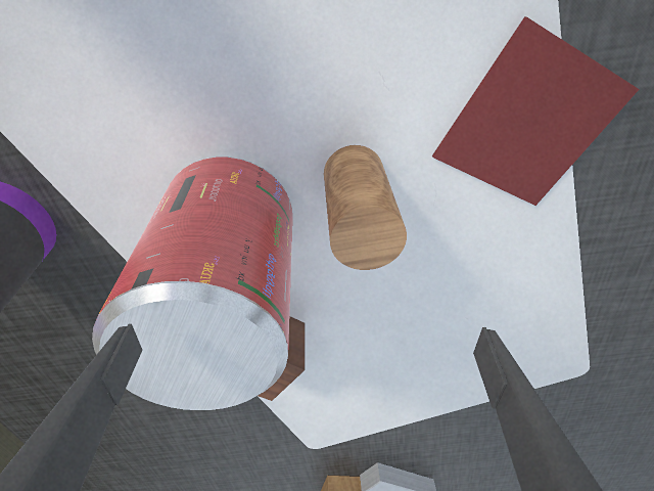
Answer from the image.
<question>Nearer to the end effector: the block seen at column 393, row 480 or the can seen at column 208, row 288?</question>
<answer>the can</answer>
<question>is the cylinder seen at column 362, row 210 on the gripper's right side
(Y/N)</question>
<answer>Y</answer>
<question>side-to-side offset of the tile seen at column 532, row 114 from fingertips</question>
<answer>11.5 cm to the right</answer>
